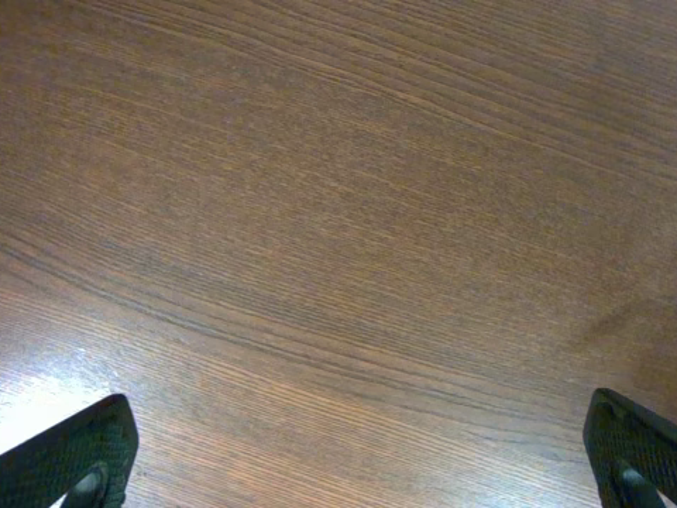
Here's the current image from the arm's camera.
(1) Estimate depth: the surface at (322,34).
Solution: 10.4in
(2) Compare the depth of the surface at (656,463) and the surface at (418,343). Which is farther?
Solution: the surface at (418,343)
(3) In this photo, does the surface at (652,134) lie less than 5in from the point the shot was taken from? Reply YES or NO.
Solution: NO
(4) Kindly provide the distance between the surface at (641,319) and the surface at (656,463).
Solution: 8.7in
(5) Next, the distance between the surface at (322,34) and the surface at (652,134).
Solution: 7.8in
